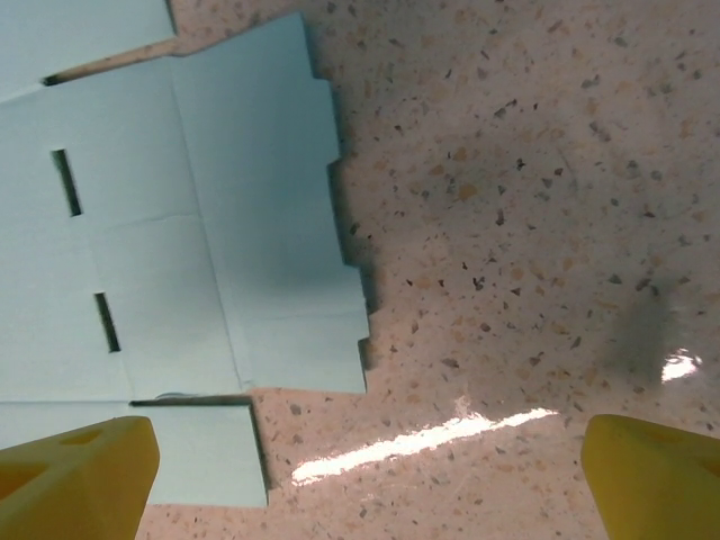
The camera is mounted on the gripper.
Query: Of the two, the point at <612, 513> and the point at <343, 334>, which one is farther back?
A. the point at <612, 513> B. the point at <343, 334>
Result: B. the point at <343, 334>
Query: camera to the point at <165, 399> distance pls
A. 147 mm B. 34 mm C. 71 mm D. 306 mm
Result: A. 147 mm
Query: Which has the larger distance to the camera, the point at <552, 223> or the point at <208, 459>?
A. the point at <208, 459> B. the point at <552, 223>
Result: A. the point at <208, 459>
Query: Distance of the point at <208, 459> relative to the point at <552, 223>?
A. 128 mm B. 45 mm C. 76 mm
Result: A. 128 mm
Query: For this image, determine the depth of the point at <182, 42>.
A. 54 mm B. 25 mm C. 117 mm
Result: C. 117 mm
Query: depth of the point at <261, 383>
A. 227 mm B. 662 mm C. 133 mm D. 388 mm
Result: C. 133 mm
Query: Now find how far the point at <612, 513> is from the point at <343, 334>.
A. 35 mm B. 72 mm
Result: B. 72 mm
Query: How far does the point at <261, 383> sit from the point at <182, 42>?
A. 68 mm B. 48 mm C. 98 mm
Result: C. 98 mm
